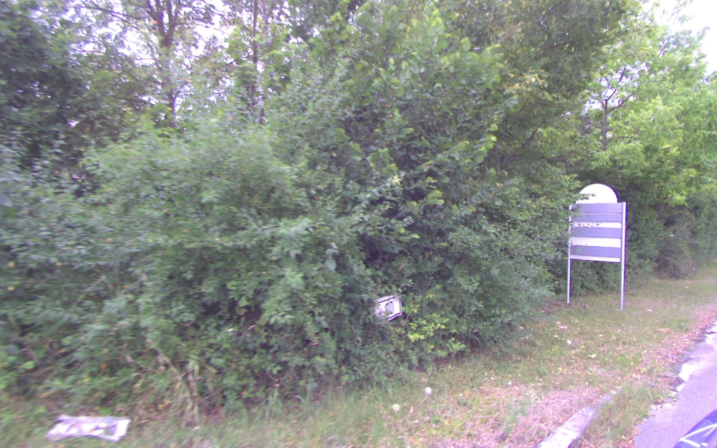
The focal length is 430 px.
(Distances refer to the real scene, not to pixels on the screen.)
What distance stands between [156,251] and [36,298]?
3.39 ft

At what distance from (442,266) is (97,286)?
327cm

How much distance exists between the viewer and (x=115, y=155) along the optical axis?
9.35ft

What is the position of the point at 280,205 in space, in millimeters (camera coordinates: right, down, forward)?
(-600, -136, 3245)

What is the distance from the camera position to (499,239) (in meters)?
5.20

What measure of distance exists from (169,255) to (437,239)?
9.13ft

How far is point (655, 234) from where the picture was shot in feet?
46.5

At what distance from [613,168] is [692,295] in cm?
359

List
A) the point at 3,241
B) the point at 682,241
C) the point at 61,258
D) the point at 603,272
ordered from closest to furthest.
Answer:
the point at 3,241 < the point at 61,258 < the point at 603,272 < the point at 682,241

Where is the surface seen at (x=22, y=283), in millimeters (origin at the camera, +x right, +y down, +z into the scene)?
(-2394, 409, 2996)

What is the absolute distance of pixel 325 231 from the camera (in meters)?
3.39

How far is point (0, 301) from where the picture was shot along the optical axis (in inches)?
120

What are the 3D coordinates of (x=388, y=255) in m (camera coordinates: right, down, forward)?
(0.30, 0.31, 4.30)

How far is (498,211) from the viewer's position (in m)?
5.55

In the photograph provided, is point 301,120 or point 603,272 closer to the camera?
point 301,120

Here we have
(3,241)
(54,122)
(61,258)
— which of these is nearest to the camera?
(3,241)

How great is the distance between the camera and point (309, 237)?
3.36 meters

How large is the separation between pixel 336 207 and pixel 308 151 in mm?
601

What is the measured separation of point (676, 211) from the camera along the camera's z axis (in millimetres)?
17882

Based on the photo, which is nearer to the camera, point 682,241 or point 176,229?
point 176,229

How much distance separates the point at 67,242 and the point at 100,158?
44.9 inches

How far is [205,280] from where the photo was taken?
3.49 meters

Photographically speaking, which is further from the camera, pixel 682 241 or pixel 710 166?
pixel 682 241
